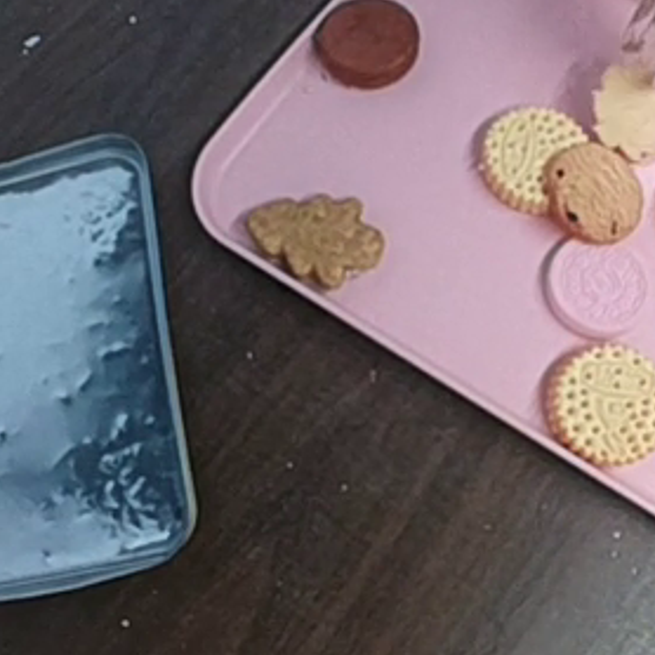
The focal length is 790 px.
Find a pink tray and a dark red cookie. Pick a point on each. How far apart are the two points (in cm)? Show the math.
Pink tray: at (519, 12), depth ~ 35.5 cm
Dark red cookie: at (368, 38), depth ~ 33.2 cm
Gap in the image plane ~ 7.4 cm
Depth gap = 35.5 - 33.2 = 2.3 cm
Distance = sqrt(gap in the image plane**2 + depth gap**2) = sqrt(7.4**2 + 2.3**2) = 7.7 cm
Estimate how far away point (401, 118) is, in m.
0.337
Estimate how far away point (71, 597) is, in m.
0.282
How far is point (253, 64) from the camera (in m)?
0.347
